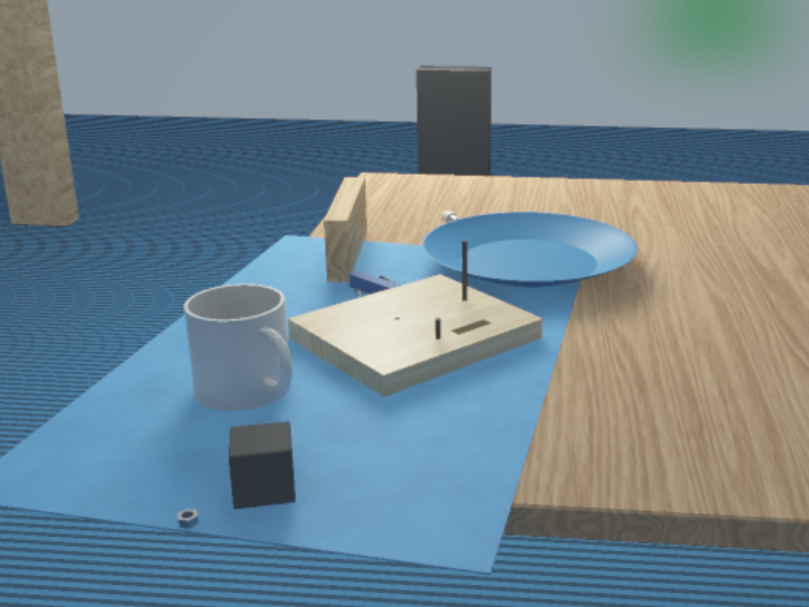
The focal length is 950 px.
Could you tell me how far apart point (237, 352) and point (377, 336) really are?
6.1 in
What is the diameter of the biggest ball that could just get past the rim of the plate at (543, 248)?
10.1 in
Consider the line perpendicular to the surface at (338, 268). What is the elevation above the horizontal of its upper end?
0 deg
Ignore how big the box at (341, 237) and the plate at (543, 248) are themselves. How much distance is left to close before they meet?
3.2 in
